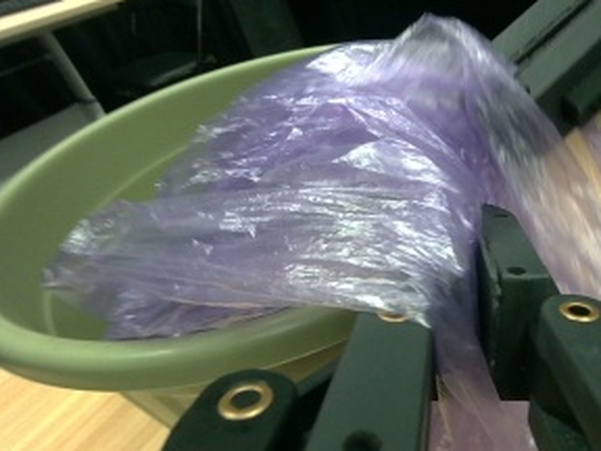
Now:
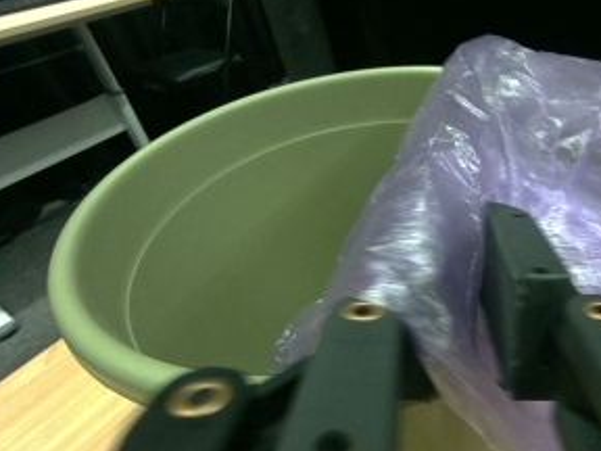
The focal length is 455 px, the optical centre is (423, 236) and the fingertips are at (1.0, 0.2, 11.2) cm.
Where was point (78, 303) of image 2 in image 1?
out of view
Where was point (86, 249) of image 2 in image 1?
[0, 239]
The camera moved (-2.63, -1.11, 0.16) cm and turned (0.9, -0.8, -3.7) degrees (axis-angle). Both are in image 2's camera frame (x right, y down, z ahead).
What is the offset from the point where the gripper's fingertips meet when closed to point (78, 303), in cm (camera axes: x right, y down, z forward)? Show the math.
Match in image 1: out of view, so can't triangulate
Depth by eye ≈ 13.8 cm
Right of the camera ≈ -10.6 cm
Down from the camera ≈ 2.1 cm
Offset = (right, down, depth) − fingertips = (-10.6, 2.1, 13.8) − (1.0, 0.2, 11.2) = (-11.6, 1.9, 2.6) cm
Between the fingers? no
